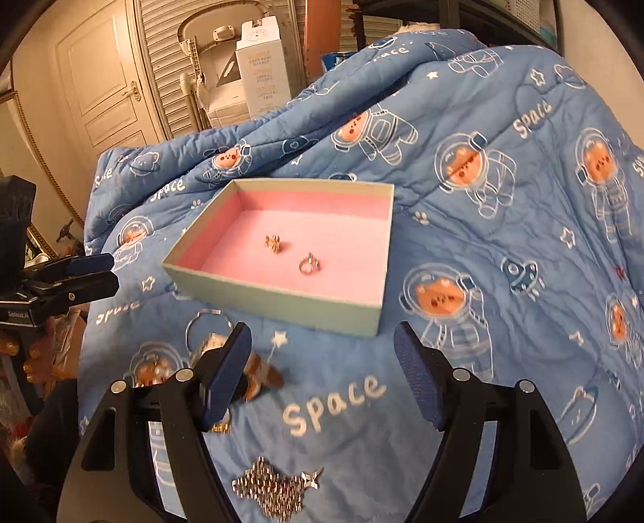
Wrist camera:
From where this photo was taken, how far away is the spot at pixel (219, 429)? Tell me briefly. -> Maybe 0.143m.
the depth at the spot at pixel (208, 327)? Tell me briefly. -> Roughly 0.206m.
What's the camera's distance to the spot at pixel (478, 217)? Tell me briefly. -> It's about 0.238m away.
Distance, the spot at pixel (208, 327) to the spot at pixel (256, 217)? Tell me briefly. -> approx 0.158m
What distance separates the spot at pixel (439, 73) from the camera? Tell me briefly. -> Roughly 0.200m.
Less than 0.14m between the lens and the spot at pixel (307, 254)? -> No.
